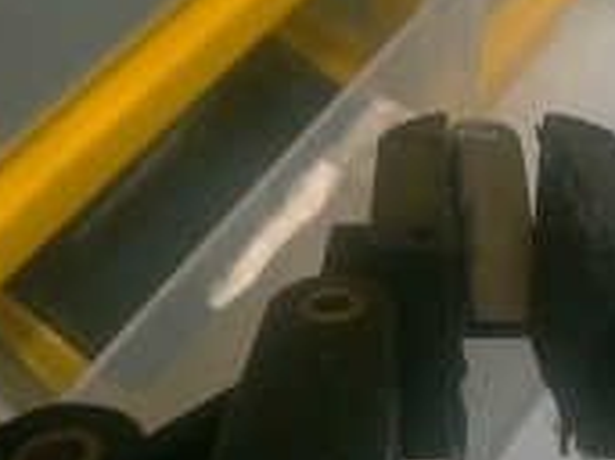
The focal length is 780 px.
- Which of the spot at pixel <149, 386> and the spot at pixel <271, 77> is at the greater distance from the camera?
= spot at pixel <271, 77>
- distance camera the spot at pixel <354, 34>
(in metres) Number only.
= 0.212
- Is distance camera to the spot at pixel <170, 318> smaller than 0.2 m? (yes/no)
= yes
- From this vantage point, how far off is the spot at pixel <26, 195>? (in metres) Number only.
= 0.117
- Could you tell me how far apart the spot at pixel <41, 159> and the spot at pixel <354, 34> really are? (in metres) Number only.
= 0.115
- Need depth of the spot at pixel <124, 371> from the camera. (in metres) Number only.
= 0.114
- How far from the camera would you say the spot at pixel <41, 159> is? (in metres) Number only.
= 0.119
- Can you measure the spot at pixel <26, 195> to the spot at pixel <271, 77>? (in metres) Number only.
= 0.141
